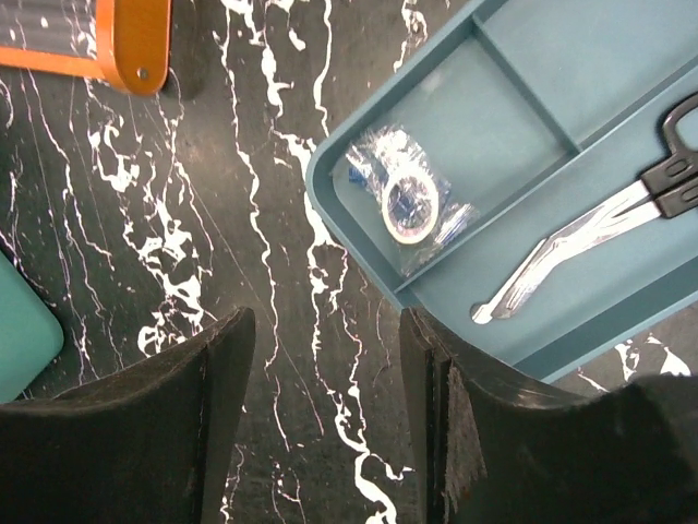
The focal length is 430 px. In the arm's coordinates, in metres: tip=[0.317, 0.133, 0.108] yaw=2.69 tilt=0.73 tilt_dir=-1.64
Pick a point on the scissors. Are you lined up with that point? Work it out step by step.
Scissors: at (670, 182)
Going straight down, the gripper lands at: (371, 274)
Error right in the picture ≈ 0.129 m
Error up in the picture ≈ 0.046 m
Picture right, in the arm's axes = (cos(yaw), sin(yaw)) = (cos(2.69), sin(2.69)) = (-0.900, 0.436)
Picture up, in the arm's axes = (-sin(yaw), cos(yaw)) = (-0.436, -0.900)
Move = error right * picture right + error up * picture up = 0.129 * (-0.900, 0.436) + 0.046 * (-0.436, -0.900) = (-0.136, 0.015) m
New position = tip + move = (0.317, 0.133) + (-0.136, 0.015) = (0.181, 0.148) m
Distance to move = sqrt((-0.136)^2 + 0.015^2) = 0.137 m
Lined up (within 0.02 m)? 0.137 >= 0.02, so no
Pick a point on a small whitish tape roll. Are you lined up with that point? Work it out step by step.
Small whitish tape roll: at (406, 235)
Going straight down, the gripper lands at: (371, 274)
Error right in the picture ≈ 0.015 m
Error up in the picture ≈ 0.018 m
Picture right, in the arm's axes = (cos(yaw), sin(yaw)) = (cos(2.69), sin(2.69)) = (-0.900, 0.436)
Picture up, in the arm's axes = (-sin(yaw), cos(yaw)) = (-0.436, -0.900)
Move = error right * picture right + error up * picture up = 0.015 * (-0.900, 0.436) + 0.018 * (-0.436, -0.900) = (-0.021, -0.010) m
New position = tip + move = (0.317, 0.133) + (-0.021, -0.010) = (0.296, 0.123) m
Distance to move = sqrt((-0.021)^2 + (-0.010)^2) = 0.023 m
Lined up (within 0.02 m)? 0.023 >= 0.02, so no
